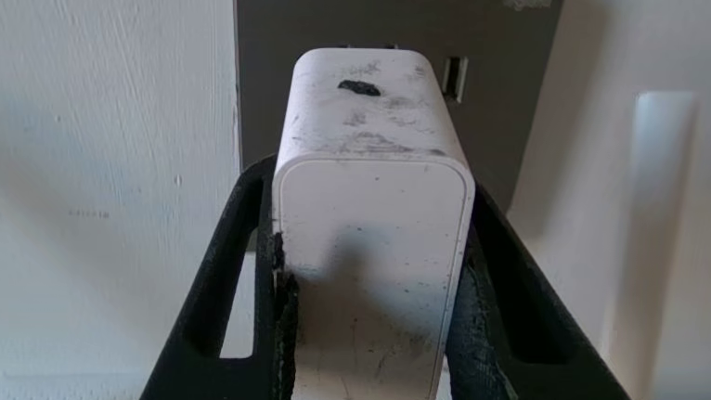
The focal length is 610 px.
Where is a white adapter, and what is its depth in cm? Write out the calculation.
Location: (373, 181)
Edge pixels: (275, 229), (466, 237)
Size in the image = sqrt((466 - 275)^2 + (237 - 229)^2) = 191 px
True size ≈ 2.9 cm
Depth = focal length * true size / size in the image = 610 * 2.9 / 191 = 9.3 cm
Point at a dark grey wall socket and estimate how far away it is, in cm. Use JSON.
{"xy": [472, 19], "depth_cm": 16.4}
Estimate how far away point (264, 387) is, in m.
0.075
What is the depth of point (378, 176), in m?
0.088
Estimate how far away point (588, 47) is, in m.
0.179
